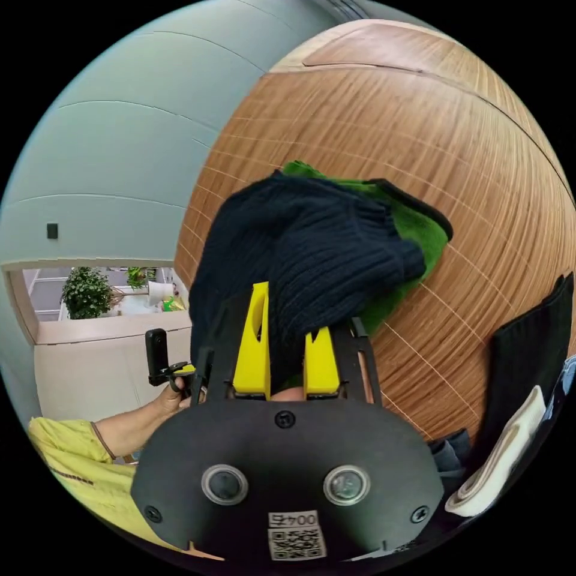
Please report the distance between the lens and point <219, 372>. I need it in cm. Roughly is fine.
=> 6
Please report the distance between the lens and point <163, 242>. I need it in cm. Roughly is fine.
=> 102
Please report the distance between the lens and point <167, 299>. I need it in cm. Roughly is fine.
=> 207
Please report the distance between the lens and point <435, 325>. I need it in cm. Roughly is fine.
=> 15
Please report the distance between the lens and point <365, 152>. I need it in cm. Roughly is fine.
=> 18
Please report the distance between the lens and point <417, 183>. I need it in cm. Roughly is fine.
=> 14
